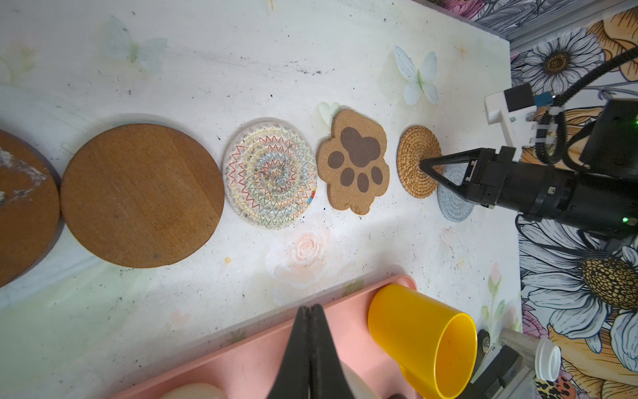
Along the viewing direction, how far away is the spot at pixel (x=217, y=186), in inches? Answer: Roughly 8.1 in.
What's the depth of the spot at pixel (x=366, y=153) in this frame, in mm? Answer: Roughly 298 mm from the viewpoint.
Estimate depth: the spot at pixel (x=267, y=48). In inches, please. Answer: Roughly 9.5 in from the viewpoint.
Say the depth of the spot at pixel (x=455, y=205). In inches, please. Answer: Roughly 16.0 in from the viewpoint.
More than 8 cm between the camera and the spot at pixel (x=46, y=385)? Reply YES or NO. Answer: YES
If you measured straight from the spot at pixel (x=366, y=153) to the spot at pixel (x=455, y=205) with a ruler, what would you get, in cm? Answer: I get 23.1 cm.
